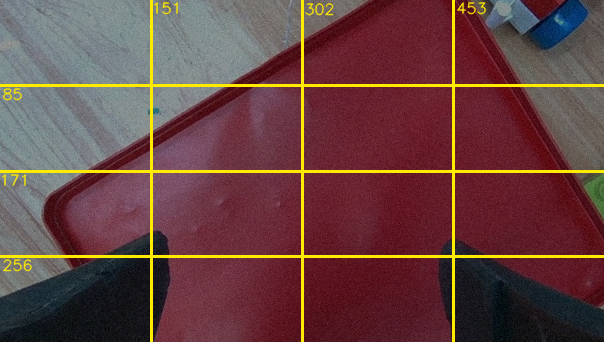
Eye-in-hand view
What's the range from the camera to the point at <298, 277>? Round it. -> 24 centimetres.
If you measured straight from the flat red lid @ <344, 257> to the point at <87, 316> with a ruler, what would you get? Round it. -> 16 centimetres.
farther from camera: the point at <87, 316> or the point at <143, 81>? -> The point at <143, 81>.
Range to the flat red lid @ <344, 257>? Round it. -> 24 centimetres.
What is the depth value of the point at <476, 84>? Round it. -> 25 centimetres.
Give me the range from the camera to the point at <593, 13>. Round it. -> 25 centimetres.
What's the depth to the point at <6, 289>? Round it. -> 25 centimetres.
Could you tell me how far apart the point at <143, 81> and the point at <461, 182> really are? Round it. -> 18 centimetres.
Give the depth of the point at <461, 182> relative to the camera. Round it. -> 24 centimetres.
